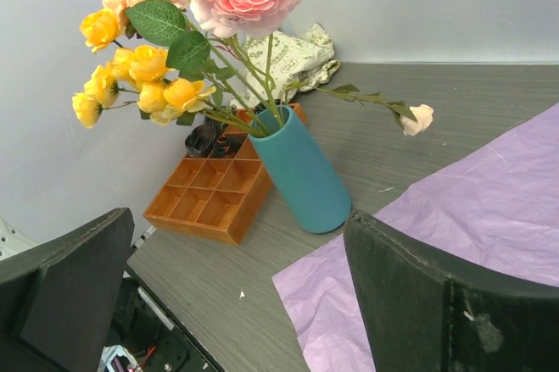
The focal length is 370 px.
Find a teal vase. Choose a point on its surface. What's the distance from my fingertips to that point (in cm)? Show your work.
Where the fingertips would meet: pixel (235, 218), depth ~ 14.9 cm
Teal vase: pixel (305, 179), depth ~ 52.5 cm
Ahead = object depth - fingertip depth = 52.5 - 14.9 = 37.6 cm
Right of the fingertips ~ 9.3 cm
Down from the fingertips ~ -1.0 cm
Straight-line distance = sqrt(ahead**2 + right**2 + down**2) = sqrt(37.6**2 + 9.3**2 + (-1.0)**2) = 38.7 cm
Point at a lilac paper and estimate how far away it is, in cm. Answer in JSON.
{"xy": [507, 208], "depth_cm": 47.9}
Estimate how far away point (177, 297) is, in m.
0.67
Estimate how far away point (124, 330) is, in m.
0.56
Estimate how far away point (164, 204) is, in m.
0.85
